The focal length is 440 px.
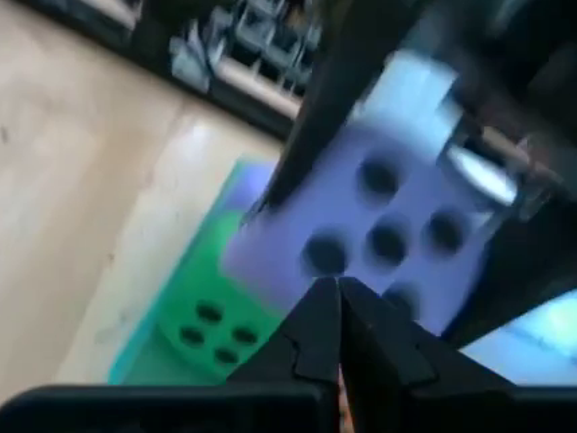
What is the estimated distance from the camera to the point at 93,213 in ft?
1.106

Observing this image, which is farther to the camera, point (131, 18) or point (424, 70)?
point (131, 18)

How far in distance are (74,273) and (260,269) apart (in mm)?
205

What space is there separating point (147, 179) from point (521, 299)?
331 millimetres

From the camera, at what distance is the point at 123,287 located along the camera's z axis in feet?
1.001

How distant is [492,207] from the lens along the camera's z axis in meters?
0.151

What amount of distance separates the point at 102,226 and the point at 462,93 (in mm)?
280

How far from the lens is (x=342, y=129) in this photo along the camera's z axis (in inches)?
5.21

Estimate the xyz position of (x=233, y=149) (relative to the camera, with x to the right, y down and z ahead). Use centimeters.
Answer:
(-6.5, -7.8, 51.8)

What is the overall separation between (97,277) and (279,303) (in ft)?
0.677

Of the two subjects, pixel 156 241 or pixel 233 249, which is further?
pixel 156 241

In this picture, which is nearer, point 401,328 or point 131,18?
point 401,328

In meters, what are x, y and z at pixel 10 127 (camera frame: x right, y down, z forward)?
(-0.223, -0.072, 0.353)

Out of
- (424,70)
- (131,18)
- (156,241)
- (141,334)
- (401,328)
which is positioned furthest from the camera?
(131,18)

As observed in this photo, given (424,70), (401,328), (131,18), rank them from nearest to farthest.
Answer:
(401,328), (424,70), (131,18)

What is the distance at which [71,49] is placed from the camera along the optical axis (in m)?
0.483

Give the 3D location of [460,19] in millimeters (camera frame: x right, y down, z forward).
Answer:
(50, -58, 128)

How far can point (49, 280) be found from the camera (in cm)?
27.9

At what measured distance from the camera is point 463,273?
152mm

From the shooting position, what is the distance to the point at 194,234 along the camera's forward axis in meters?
0.381

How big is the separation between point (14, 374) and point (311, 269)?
19.0 centimetres

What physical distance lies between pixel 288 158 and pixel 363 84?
31 mm

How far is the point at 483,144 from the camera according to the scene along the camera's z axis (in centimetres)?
14.6
